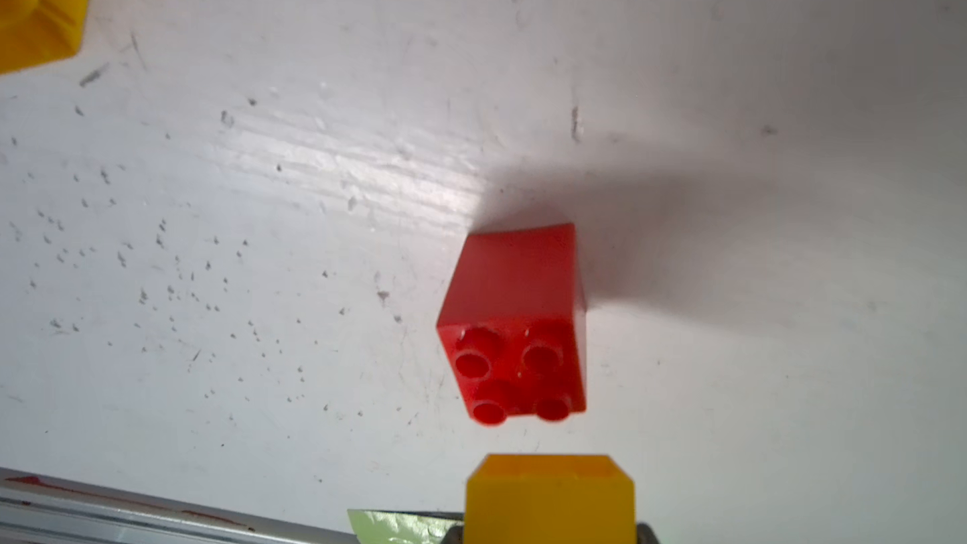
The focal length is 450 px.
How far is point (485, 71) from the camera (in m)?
0.107
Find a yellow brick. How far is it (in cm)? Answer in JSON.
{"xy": [550, 523], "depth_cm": 8.1}
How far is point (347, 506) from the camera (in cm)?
22.6
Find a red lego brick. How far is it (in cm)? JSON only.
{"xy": [509, 325], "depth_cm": 10.2}
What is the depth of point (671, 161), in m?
0.117
